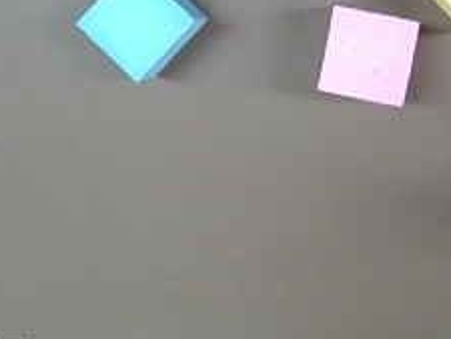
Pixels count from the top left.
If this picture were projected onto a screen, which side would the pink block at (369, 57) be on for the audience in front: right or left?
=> right
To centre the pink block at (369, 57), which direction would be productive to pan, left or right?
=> right
